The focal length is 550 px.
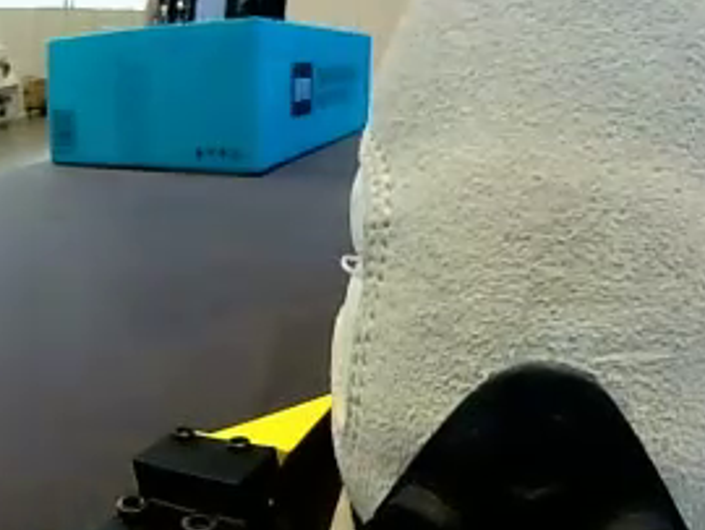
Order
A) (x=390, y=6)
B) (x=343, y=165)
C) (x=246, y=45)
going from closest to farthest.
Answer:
(x=246, y=45) → (x=343, y=165) → (x=390, y=6)

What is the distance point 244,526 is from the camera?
76mm

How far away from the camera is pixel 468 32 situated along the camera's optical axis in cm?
7.6

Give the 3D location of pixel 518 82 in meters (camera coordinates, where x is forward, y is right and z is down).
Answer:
(0.073, 0.023, -0.026)

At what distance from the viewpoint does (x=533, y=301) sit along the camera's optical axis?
0.232 feet

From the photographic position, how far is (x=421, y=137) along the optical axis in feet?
0.260

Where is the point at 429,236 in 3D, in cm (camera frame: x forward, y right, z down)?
(7.7, 1.1, -0.4)

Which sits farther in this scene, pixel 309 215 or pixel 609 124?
pixel 309 215

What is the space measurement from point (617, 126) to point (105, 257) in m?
0.306

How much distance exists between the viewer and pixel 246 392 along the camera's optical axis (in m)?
0.186

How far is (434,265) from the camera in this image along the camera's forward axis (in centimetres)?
7.7

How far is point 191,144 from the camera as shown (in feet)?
1.684

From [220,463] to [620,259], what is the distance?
7.0 centimetres

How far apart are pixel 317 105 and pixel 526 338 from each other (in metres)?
0.579

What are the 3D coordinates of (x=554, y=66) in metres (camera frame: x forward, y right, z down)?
(0.071, 0.028, -0.028)

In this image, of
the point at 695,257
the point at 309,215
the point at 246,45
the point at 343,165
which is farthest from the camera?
the point at 343,165

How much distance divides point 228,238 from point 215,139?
0.653ft

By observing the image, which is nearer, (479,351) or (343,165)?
(479,351)

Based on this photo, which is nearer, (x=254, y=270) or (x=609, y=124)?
(x=609, y=124)

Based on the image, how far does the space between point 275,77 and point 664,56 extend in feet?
1.569

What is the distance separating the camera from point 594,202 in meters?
0.069

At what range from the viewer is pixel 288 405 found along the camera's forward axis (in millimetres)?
179

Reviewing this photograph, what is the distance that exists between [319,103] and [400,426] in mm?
582
